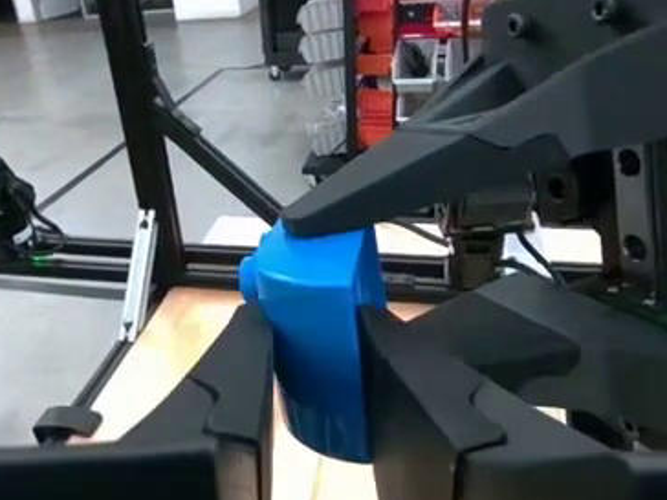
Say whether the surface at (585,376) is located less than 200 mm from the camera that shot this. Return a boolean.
True
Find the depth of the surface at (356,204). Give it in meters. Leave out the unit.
0.110
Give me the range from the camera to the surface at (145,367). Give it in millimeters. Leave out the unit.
597
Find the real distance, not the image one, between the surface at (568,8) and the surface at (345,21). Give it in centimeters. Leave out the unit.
251.1
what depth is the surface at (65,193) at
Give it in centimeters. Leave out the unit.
288.0
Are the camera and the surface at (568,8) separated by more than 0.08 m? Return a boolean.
True
